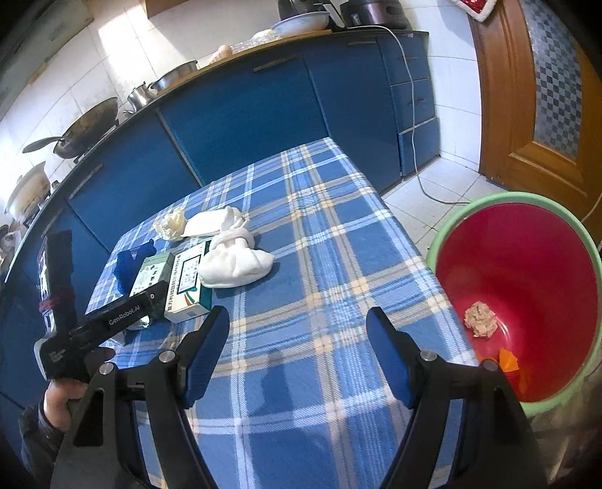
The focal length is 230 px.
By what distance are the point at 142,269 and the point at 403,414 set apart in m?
0.32

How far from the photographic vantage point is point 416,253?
0.17m

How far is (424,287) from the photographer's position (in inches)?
5.89

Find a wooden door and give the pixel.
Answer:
[534, 94]

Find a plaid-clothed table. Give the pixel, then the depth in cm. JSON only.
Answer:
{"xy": [331, 233], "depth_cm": 22.1}

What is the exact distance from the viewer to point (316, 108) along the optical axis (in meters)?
0.67

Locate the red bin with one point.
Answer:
[527, 271]

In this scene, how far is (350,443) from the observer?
0.10 m

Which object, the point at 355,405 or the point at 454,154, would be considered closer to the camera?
the point at 355,405

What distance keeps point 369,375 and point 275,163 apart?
361 mm

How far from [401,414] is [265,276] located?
0.16m

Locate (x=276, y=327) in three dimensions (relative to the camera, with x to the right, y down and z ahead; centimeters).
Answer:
(-1.7, 6.1, 17.3)

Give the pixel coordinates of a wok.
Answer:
(87, 125)

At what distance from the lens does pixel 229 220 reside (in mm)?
227

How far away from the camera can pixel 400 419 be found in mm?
97

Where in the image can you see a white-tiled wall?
[75, 67]

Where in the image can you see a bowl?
(301, 20)

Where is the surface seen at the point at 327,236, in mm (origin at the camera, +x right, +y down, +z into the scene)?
(28, -11, 221)

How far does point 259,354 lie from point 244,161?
2.055 ft

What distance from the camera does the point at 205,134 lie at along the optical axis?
557 mm

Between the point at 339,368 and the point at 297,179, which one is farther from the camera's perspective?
the point at 297,179

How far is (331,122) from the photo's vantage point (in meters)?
0.73

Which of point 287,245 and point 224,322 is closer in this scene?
point 224,322
